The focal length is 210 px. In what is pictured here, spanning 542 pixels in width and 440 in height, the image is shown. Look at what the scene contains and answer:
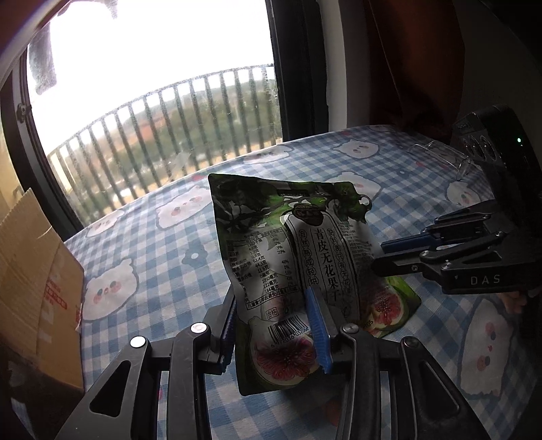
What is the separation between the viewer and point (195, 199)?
29.2cm

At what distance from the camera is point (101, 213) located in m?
1.567

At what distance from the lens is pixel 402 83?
329 millimetres

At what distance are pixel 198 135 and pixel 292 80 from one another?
58.99 inches

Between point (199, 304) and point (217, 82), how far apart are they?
6.331 ft

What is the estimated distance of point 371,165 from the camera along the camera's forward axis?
0.311 meters

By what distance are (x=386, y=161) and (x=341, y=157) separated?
0.277ft

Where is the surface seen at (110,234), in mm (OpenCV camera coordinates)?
(-263, -2, 262)

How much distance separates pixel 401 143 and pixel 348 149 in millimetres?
159

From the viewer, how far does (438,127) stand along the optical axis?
14.86 inches

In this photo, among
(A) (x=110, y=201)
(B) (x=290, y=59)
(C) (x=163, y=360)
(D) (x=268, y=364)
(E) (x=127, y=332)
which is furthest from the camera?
(A) (x=110, y=201)

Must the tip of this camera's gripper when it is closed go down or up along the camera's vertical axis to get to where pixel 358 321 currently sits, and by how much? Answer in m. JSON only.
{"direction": "down", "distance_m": 0.028}

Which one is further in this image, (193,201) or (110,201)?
(110,201)

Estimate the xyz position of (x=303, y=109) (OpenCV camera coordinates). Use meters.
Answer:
(0.087, -0.368, 0.523)

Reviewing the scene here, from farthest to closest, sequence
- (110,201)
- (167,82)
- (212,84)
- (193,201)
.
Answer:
(110,201), (212,84), (167,82), (193,201)

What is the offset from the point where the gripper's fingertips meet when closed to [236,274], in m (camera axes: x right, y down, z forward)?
(-0.021, -0.013, -0.014)

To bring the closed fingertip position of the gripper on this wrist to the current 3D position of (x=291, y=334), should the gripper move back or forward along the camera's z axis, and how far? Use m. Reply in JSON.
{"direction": "back", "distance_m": 0.027}

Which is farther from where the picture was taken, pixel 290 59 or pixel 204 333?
pixel 290 59

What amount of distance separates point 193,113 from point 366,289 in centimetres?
193.4

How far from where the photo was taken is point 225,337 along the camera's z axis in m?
0.075

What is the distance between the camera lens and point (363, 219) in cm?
17.8

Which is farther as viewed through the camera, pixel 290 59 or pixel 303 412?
pixel 290 59

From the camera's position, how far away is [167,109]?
4.497 ft

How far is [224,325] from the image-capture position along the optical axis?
0.080m

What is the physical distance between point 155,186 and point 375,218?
203.9 centimetres

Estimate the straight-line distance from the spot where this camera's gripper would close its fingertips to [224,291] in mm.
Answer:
63

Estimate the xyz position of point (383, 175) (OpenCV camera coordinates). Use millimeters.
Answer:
(171, -94, 285)
